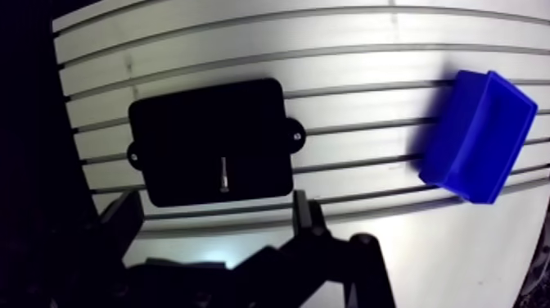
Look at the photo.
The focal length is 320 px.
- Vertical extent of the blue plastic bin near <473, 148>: 7 cm
